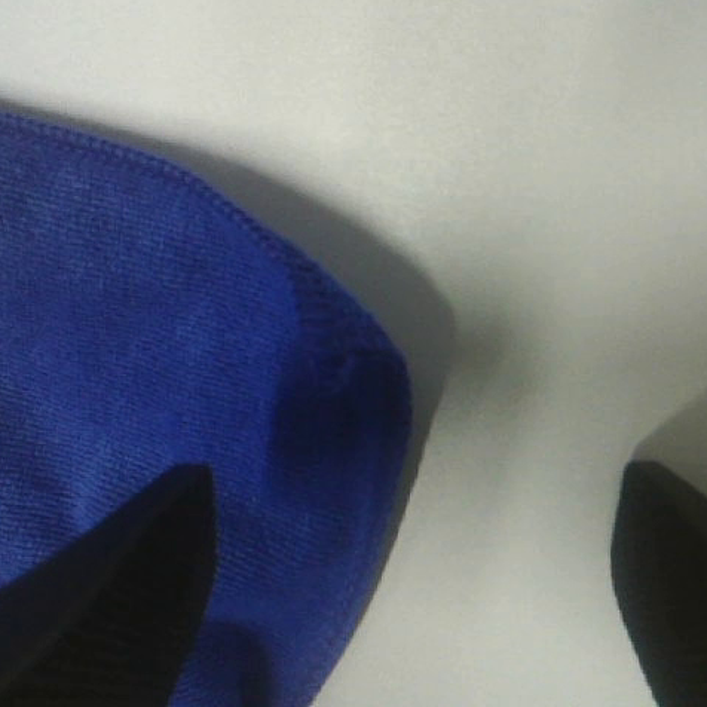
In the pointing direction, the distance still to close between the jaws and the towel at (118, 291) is 3.3 centimetres.
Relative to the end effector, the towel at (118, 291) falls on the left.
